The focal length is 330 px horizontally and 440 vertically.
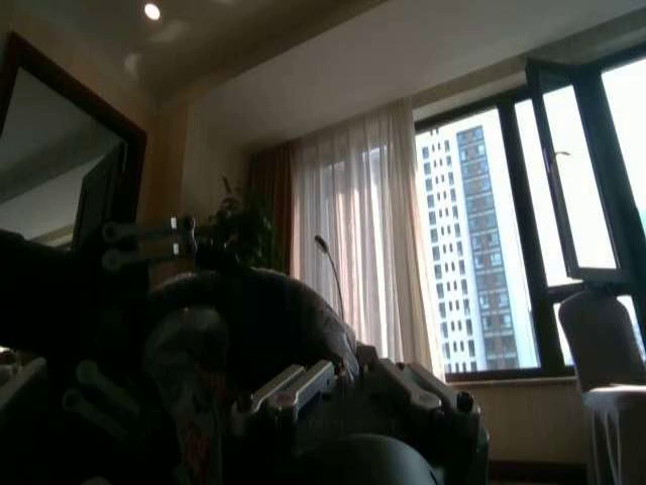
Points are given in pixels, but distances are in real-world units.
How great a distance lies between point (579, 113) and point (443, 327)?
1.632m

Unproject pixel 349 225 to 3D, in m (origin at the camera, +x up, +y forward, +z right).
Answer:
(0.151, 2.905, 0.225)

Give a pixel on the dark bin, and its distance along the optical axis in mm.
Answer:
(253, 334), 236 mm

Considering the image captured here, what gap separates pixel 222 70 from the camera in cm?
258.0

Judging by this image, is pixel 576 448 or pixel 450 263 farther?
pixel 450 263

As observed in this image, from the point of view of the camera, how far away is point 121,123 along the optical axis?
101.03 inches

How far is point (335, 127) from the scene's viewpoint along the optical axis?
3.152 m

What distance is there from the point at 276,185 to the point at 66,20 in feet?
5.789

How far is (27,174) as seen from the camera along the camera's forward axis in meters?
2.116

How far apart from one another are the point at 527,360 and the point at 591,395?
514 millimetres

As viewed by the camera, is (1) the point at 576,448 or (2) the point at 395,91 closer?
(1) the point at 576,448

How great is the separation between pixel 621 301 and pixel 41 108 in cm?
384.7

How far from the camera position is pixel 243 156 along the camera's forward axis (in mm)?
3292

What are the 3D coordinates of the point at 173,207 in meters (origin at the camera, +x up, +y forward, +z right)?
(0.228, 2.432, -1.124)

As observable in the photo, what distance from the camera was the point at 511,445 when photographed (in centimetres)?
208.0

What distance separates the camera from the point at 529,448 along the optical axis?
6.680 ft

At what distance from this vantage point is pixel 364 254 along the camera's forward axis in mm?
2776
